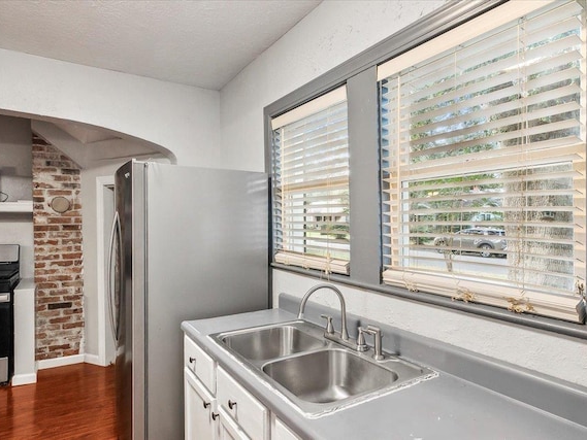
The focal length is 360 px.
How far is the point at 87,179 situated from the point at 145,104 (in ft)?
5.25

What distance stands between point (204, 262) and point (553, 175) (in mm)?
1682

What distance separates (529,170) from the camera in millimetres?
1128

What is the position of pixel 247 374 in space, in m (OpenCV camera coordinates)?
(-0.17, 0.56, 1.31)

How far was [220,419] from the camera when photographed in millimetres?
1511

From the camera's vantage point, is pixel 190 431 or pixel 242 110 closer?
pixel 190 431

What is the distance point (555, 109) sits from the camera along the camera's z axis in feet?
3.47

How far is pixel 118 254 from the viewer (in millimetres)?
2204

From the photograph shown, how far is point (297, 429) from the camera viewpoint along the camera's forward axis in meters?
1.00

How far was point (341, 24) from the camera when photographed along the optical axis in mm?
1805

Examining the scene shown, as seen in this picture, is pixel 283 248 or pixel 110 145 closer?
pixel 283 248

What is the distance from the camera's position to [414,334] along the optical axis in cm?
144

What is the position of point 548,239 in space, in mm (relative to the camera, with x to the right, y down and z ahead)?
(743, 57, 1079)

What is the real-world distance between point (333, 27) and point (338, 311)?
144cm

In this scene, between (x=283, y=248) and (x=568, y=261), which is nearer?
(x=568, y=261)

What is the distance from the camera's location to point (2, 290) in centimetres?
322

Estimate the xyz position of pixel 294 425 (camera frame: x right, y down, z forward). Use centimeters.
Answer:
(0, 57, 101)

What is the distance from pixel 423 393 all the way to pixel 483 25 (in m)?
1.21

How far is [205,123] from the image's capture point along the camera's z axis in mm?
3102

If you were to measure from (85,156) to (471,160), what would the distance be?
394cm

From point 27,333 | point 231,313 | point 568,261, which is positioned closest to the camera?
point 568,261

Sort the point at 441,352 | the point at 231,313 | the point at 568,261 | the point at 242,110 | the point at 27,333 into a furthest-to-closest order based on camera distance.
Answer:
the point at 27,333 → the point at 242,110 → the point at 231,313 → the point at 441,352 → the point at 568,261

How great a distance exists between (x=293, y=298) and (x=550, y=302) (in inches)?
53.1
